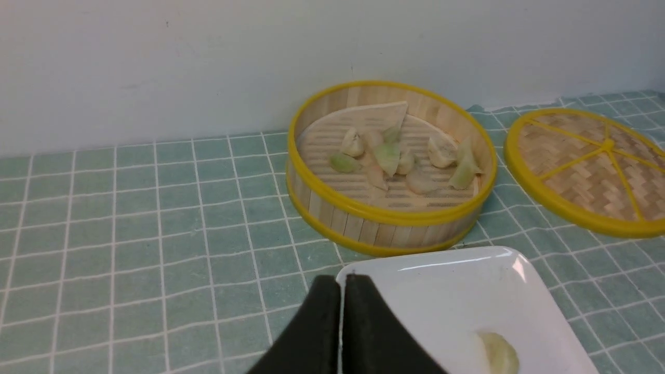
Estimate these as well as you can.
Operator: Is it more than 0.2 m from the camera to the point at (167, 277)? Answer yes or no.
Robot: yes
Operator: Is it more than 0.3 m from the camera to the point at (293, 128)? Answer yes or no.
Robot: yes
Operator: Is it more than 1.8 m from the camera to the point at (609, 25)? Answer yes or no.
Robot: no
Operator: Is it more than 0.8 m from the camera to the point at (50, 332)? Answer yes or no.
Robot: no
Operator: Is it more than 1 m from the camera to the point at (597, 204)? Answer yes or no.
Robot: no
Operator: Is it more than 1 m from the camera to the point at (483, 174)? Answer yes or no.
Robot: no
